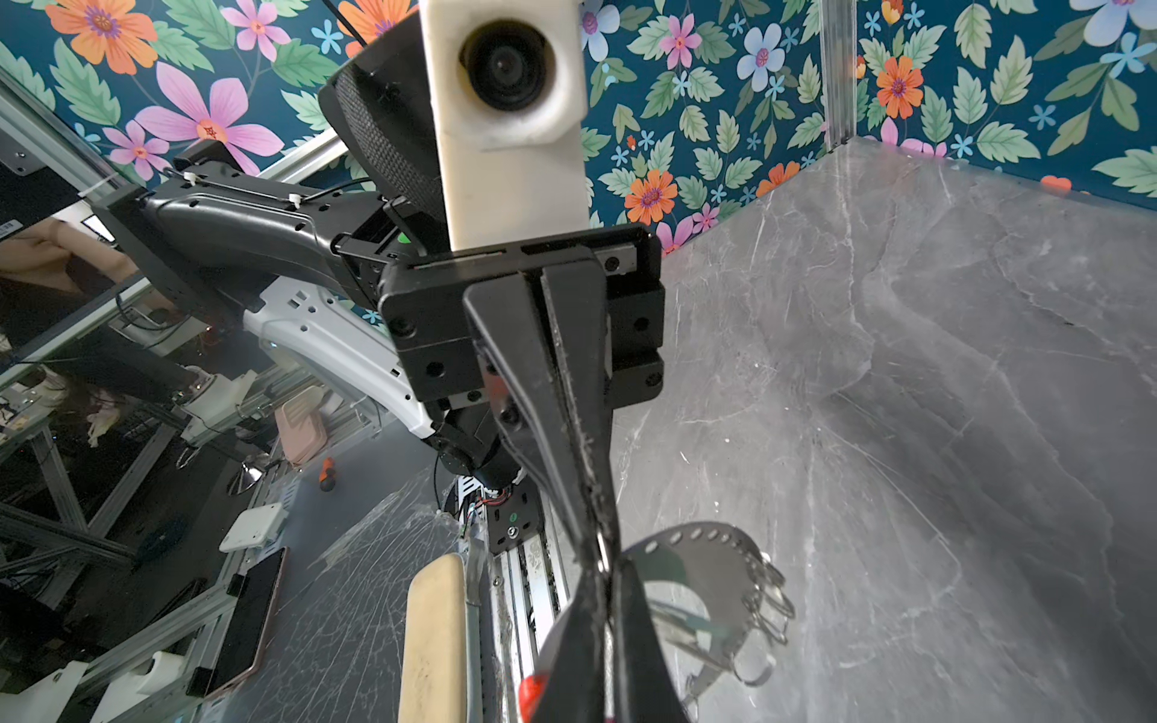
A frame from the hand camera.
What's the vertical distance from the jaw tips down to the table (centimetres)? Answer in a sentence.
The fingertips are 31.4 centimeters off the table.
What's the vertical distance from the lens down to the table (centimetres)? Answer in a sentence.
The camera is 40.8 centimeters above the table.
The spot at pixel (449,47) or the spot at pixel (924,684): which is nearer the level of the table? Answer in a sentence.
The one that's lower is the spot at pixel (924,684).
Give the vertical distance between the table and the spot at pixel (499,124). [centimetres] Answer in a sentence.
Measured up from the table, the spot at pixel (499,124) is at 38.8 centimeters.
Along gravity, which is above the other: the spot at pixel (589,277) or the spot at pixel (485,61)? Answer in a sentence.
Of the spot at pixel (589,277) and the spot at pixel (485,61), the spot at pixel (485,61) is higher.
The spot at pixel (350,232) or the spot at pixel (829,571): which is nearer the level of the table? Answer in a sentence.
The one that's lower is the spot at pixel (829,571).
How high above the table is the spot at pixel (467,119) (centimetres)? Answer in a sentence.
Relative to the table, the height of the spot at pixel (467,119) is 39.2 centimeters.
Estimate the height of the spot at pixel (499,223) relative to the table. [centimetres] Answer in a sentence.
Measured up from the table, the spot at pixel (499,223) is at 35.8 centimeters.
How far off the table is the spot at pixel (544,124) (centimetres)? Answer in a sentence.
Measured up from the table, the spot at pixel (544,124) is at 38.3 centimeters.
